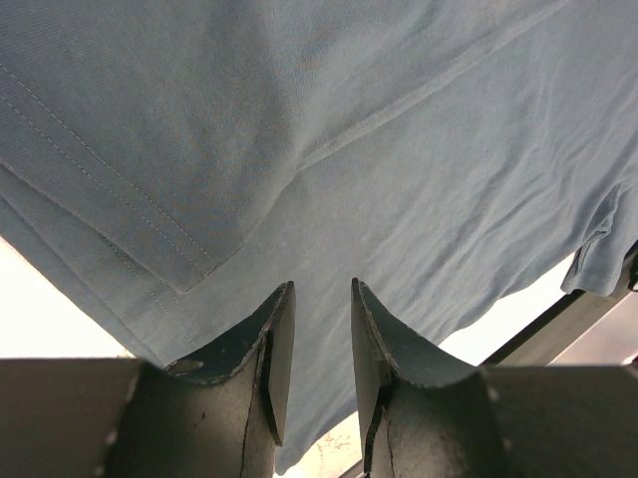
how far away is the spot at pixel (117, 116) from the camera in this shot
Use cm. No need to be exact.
It's roughly 13 centimetres from the lens.
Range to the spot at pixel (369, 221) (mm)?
Estimated at 215 millimetres.
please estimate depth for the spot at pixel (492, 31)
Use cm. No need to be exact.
The spot at pixel (492, 31) sits about 19 centimetres away.
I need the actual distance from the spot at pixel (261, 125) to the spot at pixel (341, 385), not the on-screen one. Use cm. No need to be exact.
Roughly 21 centimetres in a straight line.
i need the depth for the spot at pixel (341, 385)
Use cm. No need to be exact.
The depth is 29 centimetres.
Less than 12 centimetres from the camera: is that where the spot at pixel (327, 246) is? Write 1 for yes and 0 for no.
0
